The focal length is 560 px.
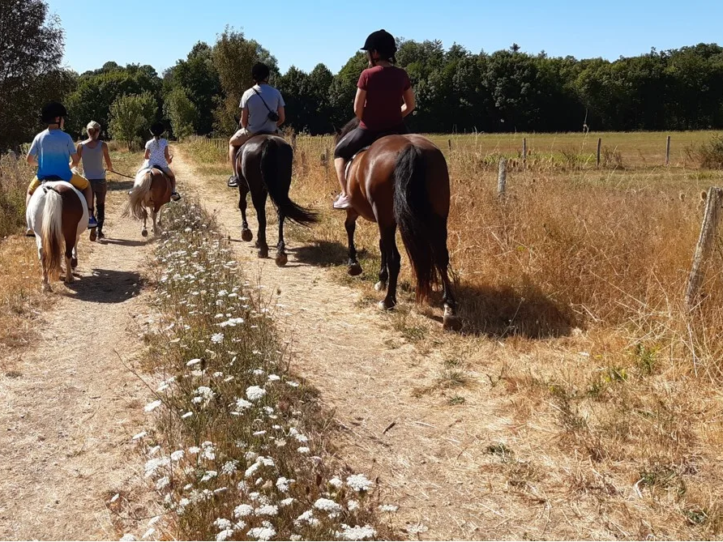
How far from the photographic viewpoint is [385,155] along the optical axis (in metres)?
6.01

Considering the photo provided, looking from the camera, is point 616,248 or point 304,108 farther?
point 304,108

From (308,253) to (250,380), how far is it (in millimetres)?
5418

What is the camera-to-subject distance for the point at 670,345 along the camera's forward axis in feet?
14.5

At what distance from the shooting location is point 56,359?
17.4ft

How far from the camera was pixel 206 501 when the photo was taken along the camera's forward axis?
2812mm

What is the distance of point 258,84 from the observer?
983cm

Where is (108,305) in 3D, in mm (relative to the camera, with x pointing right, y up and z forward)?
(-3115, -418, 6863)

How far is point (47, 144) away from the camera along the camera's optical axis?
744cm

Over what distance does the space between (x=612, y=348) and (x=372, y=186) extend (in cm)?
293

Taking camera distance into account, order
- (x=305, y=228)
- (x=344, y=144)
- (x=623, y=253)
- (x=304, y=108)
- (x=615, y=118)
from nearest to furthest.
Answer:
(x=623, y=253)
(x=344, y=144)
(x=305, y=228)
(x=615, y=118)
(x=304, y=108)

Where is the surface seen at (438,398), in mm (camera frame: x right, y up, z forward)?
(623, -1024, 4462)

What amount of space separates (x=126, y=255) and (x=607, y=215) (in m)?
7.50

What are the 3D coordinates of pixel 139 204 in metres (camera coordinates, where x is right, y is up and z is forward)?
(-4.08, 1.22, 10.26)

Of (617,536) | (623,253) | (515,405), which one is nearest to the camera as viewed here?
(617,536)

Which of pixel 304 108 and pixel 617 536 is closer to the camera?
pixel 617 536

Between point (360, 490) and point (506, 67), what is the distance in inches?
2644

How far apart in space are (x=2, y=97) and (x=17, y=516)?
22.3 meters

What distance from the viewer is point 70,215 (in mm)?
7249

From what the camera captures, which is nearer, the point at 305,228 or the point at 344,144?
the point at 344,144

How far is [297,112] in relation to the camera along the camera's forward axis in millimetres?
71845

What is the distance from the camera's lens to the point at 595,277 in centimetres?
596

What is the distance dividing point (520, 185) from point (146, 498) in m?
6.56
